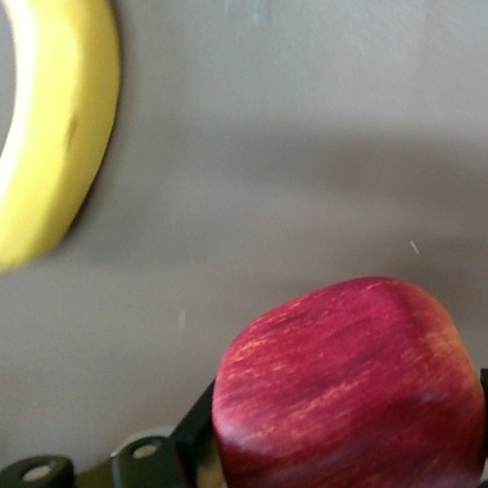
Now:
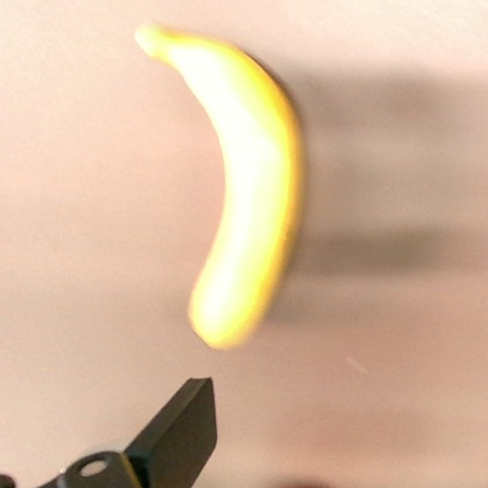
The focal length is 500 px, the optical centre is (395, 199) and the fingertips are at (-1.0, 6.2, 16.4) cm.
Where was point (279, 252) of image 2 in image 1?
[70, 157]
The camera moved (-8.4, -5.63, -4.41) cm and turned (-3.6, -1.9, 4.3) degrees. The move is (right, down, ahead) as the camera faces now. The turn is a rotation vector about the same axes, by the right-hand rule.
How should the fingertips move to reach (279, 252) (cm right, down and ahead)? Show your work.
In image 1: (70, 157)
Lens distortion: small
With the camera's turn undone = (70, 157) rotated by (3.6, 1.9, -4.3) degrees = (88, 150)
Parallax in x = 88 - 279 = -191 px
Pixels from centre = 88 - 395 = -307 px
Depth = (focal length × move right - pixels from centre × move ahead) / parallax = (500 × (-8.4) - (-307) × (-4.41)) / (-191) = (-4200 - 1353.87) / (-191) = -5553.87 / (-191) = 29.1 cm
Right of the camera = (x - centre x) × depth / focal length = (279 - 395) × 29.1 / 500 = -6.8 cm
Down from the camera = (y - centre y) × depth / focal length = (252 - 199) × 29.1 / 500 = 3.1 cm
From the fingertips = (right, down, depth) - fingertips = (-6.8, 3.1, 29.1) - (-1.0, 6.2, 16.4) = (-5.8, -3.1, 12.7) cm
Between the fingers? no
